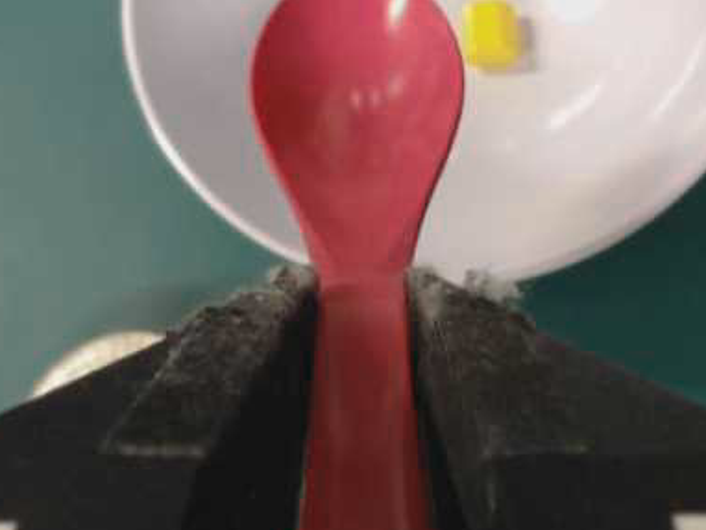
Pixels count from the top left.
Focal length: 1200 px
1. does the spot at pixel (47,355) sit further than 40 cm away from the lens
No
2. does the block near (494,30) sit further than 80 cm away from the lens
No
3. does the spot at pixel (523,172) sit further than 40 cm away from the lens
No
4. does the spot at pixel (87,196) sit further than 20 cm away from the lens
Yes
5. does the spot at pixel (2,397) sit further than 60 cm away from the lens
No
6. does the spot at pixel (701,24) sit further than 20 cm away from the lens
Yes
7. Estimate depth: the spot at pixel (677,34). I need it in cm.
Roughly 30.0 cm
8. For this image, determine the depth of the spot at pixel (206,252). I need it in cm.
Roughly 34.1 cm
